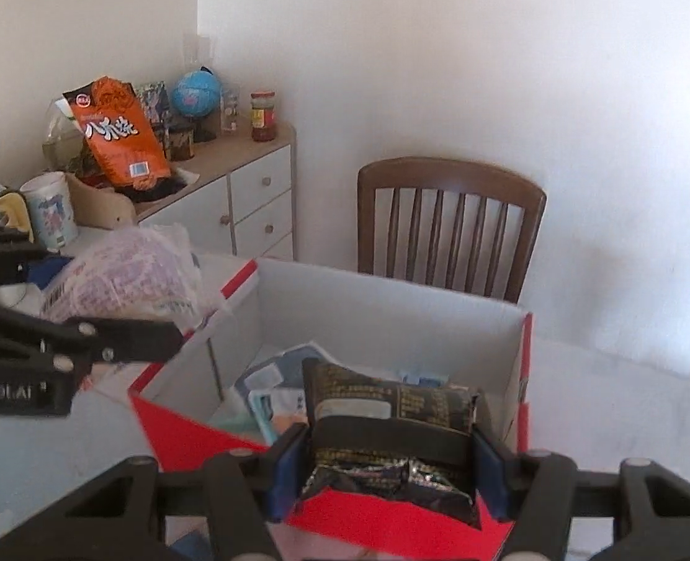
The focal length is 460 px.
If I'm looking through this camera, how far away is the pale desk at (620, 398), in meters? 0.439 m
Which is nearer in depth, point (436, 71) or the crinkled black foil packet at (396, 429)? The crinkled black foil packet at (396, 429)
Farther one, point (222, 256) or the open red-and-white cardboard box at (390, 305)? Point (222, 256)
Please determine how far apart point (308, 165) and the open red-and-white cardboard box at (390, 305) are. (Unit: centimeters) 93.1 cm
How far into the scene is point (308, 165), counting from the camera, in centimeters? 129.0 cm
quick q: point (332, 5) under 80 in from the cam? Yes
